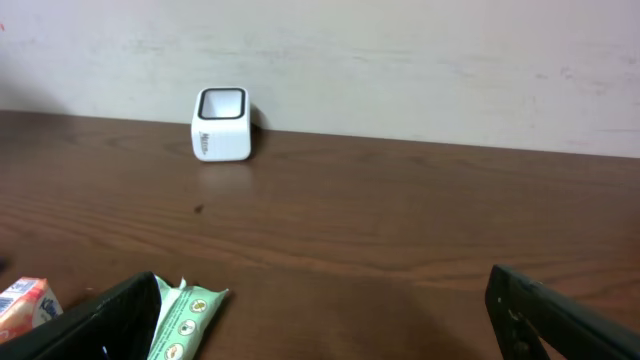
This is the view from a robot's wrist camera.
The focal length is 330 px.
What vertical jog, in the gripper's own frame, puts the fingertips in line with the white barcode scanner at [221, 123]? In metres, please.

The up/down move of the end effector in its own frame that lines it up with the white barcode scanner at [221, 123] is 0.056m down.

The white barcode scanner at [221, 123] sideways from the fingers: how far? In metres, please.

Roughly 0.146m to the left for the white barcode scanner at [221, 123].

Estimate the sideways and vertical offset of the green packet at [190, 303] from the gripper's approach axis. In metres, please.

In the gripper frame, pointing the fingers straight at the green packet at [190, 303] calls for a shift of 0.101m to the left and 0.124m down.

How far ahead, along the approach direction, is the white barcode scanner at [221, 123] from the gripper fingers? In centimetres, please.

40.5cm forward.

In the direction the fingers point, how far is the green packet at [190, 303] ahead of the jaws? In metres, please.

About 0.119m.

